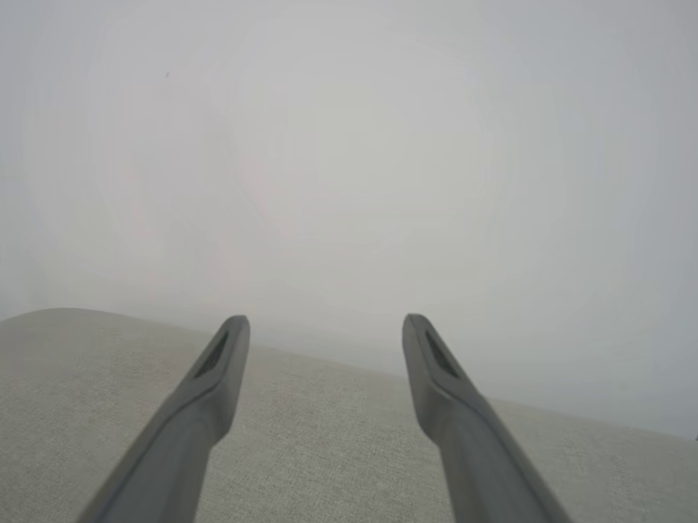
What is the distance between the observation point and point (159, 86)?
21.72 inches

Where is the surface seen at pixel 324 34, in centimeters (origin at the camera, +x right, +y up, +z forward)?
(-3.1, 28.2, 46.9)

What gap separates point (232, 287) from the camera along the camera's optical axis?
2.051 feet

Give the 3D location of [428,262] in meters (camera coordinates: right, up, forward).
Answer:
(0.106, -0.002, 0.522)

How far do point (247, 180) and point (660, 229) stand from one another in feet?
1.680

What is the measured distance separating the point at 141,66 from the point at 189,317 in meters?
0.419

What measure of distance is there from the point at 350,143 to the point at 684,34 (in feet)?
1.162

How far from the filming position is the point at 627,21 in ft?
1.288

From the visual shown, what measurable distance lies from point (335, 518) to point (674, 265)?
449mm

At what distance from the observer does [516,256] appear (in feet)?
1.606

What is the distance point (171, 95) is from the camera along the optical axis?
0.550m

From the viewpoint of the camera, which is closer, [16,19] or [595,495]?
[595,495]

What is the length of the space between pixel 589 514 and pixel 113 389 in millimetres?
422

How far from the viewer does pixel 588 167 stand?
44.1 cm

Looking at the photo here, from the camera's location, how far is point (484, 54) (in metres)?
0.433

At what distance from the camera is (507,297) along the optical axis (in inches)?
19.96

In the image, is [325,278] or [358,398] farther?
[325,278]

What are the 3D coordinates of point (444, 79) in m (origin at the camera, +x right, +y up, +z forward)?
(0.110, 0.211, 0.451)

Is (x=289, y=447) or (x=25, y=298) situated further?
(x=25, y=298)

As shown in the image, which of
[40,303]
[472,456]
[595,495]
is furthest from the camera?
[40,303]

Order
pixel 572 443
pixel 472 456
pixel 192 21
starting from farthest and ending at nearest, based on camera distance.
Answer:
pixel 192 21, pixel 572 443, pixel 472 456

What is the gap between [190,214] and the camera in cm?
60.7

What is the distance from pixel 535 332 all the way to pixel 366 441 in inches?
11.71
